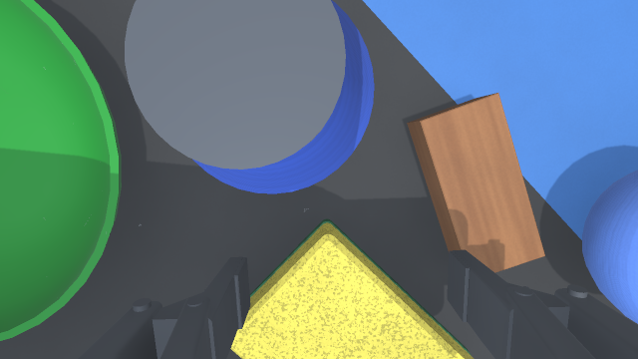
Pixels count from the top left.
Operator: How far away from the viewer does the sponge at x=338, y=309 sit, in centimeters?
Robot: 12.9 centimeters.
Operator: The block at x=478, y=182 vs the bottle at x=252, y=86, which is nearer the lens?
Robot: The bottle.
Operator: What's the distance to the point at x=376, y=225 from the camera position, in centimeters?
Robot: 15.2 centimeters.
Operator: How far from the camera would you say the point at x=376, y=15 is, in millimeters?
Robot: 140 millimeters.
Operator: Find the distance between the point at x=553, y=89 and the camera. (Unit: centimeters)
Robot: 14.4 centimeters.
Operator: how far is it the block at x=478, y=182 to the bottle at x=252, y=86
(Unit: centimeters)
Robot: 10.9 centimeters.
